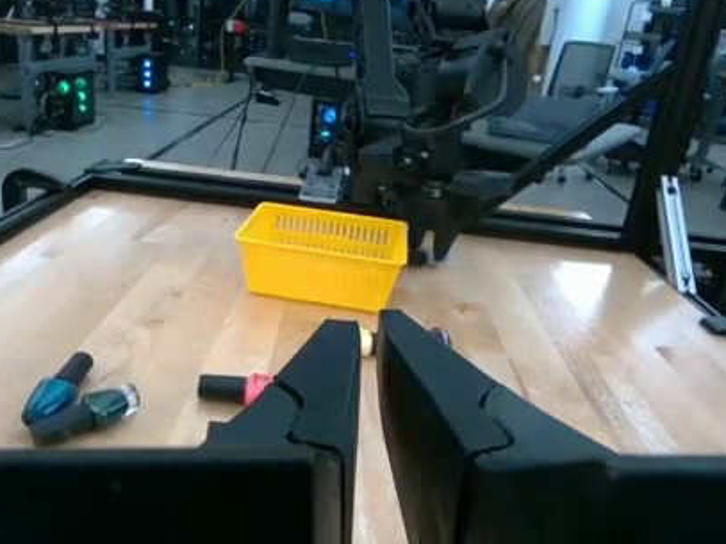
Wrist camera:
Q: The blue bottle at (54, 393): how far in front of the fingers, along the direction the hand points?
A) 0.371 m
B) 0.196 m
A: B
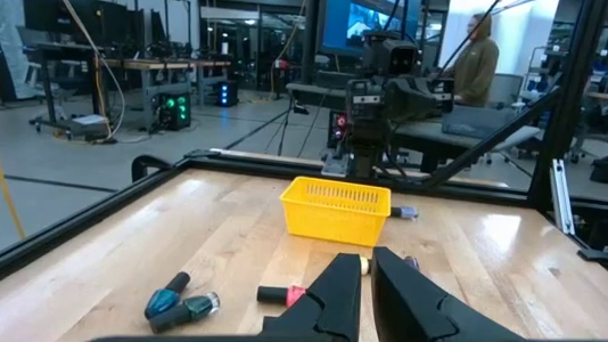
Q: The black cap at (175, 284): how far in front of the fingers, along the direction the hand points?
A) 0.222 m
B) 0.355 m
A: A
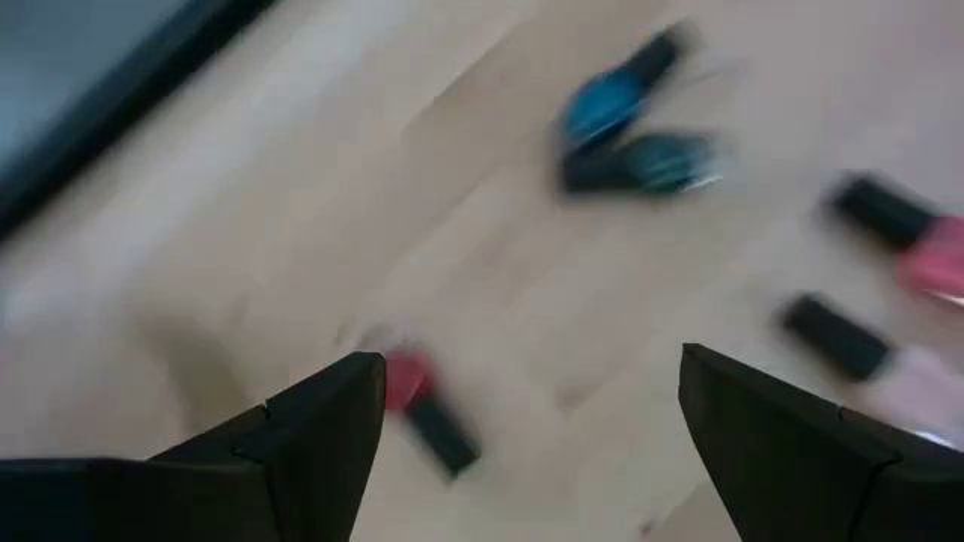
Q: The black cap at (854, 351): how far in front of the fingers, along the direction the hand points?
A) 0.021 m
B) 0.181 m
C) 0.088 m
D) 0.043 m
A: D
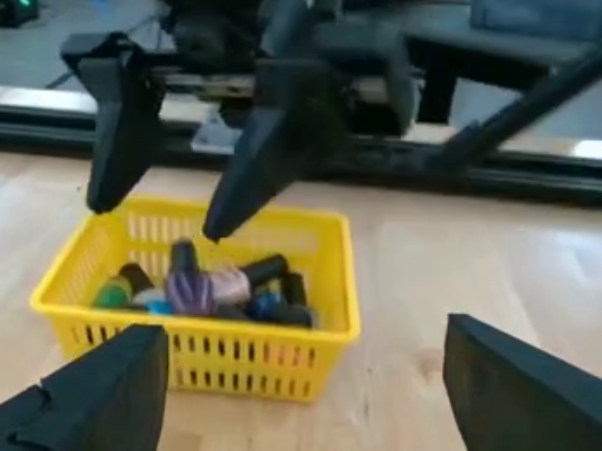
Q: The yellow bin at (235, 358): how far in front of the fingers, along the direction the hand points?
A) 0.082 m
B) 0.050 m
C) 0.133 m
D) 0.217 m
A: C
